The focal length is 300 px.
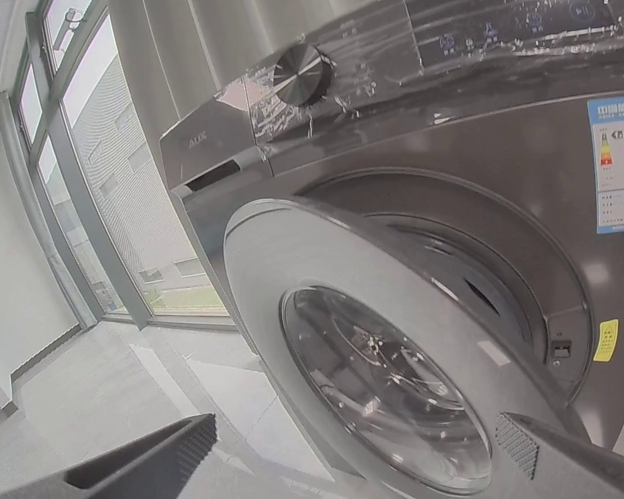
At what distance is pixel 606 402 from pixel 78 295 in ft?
13.988

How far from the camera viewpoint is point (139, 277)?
2.258 m

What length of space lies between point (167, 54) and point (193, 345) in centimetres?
150.0

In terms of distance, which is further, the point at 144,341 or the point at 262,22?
the point at 144,341

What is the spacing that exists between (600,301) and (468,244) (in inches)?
5.57

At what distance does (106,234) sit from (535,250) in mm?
2716

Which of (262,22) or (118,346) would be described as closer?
(262,22)

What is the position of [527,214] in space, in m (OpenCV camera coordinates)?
(0.178, -0.031, 0.211)

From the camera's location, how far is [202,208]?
43.8cm

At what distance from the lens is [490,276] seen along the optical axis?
0.849 ft

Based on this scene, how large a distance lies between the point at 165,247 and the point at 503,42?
202.6 centimetres

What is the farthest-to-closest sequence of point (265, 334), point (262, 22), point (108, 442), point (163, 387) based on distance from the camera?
point (163, 387) → point (108, 442) → point (262, 22) → point (265, 334)

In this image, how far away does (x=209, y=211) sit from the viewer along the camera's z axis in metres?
0.433

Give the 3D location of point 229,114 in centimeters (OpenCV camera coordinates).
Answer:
(-9.8, -15.7, 33.3)

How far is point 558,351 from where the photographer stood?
0.795 feet

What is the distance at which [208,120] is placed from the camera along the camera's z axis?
359 mm

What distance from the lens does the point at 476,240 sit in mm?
252

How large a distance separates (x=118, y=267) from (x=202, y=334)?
1.066 m

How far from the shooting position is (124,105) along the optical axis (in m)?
1.519

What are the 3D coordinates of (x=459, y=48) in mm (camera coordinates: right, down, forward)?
(104, -153, 182)

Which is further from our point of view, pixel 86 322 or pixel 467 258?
pixel 86 322

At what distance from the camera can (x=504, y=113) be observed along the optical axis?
0.189m

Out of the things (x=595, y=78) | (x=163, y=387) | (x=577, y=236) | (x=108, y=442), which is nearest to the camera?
(x=595, y=78)
